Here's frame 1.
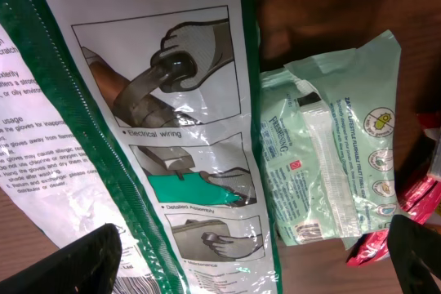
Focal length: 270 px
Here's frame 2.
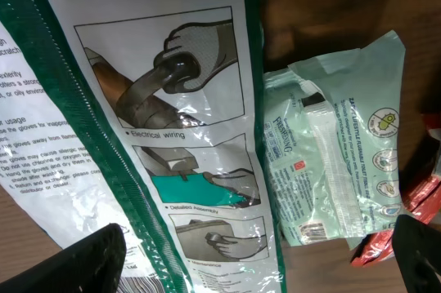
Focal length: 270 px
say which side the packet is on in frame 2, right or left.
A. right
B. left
A. right
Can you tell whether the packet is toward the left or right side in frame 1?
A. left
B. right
A. left
